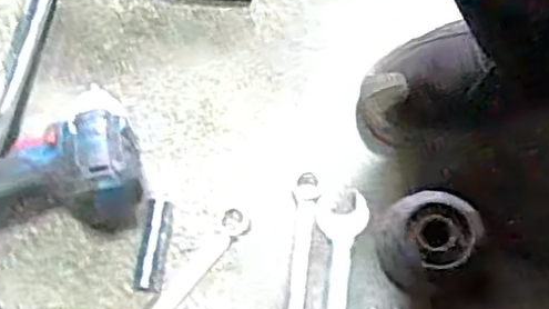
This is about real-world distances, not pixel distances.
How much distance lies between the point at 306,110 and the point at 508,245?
0.700 feet

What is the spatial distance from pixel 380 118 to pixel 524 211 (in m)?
0.145

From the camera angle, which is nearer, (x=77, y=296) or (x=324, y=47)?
(x=77, y=296)

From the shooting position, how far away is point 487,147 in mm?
612

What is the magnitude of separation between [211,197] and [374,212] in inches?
5.55

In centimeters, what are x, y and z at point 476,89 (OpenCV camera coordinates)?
(17.1, -5.5, 61.2)

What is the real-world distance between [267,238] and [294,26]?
0.214m

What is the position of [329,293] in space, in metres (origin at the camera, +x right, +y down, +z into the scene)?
(0.045, 0.114, 0.587)

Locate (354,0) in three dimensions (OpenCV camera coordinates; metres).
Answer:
(0.077, -0.146, 0.703)

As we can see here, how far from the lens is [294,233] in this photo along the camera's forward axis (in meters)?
0.612

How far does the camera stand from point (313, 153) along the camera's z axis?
2.102ft

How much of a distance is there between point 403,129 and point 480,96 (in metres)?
0.071

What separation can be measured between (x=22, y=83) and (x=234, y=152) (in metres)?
0.213

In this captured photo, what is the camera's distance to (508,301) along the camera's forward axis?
58.4 centimetres

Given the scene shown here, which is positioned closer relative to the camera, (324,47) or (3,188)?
(3,188)

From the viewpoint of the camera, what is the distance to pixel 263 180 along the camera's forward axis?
636 millimetres

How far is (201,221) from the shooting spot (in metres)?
0.623

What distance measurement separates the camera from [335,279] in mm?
592

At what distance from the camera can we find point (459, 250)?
1.830 feet

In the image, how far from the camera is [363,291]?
0.585m
